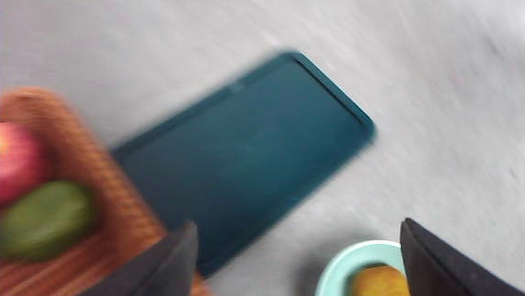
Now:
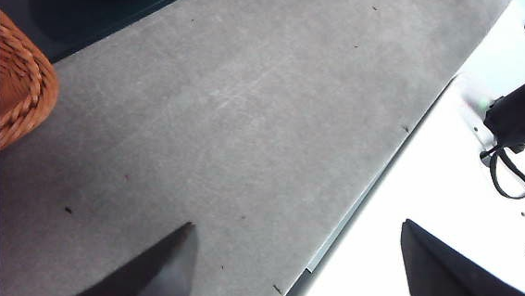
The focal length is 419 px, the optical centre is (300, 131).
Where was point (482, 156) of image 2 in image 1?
out of view
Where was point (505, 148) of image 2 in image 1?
out of view
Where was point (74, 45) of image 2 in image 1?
[231, 253]
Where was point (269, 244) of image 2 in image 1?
out of view
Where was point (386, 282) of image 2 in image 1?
out of view
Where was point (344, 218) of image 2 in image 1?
out of view
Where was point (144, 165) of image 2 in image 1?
out of view
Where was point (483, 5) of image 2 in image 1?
out of view
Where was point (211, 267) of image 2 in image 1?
out of view
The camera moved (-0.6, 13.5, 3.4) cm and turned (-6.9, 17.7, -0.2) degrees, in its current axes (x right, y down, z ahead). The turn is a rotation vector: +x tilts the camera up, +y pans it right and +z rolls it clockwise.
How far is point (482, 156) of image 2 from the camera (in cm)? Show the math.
In image 1: out of view, so can't triangulate
Depth by eye ≈ 47.5 cm
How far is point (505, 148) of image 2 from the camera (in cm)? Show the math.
In image 1: out of view, so can't triangulate
Depth by eye ≈ 48.8 cm
